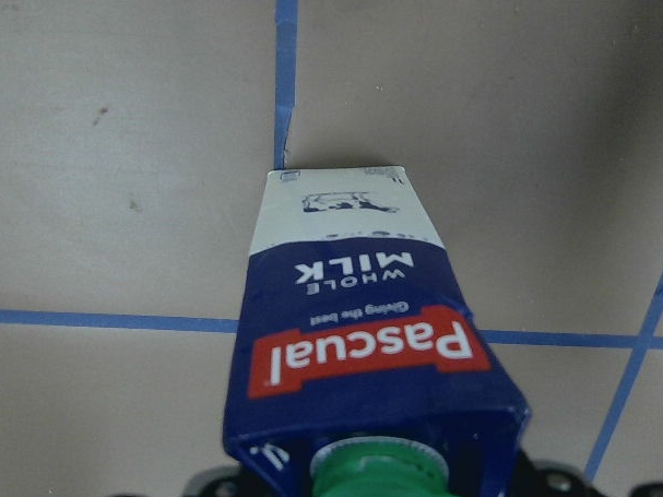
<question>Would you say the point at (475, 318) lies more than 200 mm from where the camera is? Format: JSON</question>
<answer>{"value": true}</answer>
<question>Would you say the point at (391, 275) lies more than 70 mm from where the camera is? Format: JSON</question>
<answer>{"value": true}</answer>
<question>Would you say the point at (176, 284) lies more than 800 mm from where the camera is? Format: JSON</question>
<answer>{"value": false}</answer>
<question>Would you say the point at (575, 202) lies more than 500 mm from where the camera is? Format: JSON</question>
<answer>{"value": false}</answer>
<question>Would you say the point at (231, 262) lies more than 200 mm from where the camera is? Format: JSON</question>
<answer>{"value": true}</answer>
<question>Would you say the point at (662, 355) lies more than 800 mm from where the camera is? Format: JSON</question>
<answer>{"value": false}</answer>
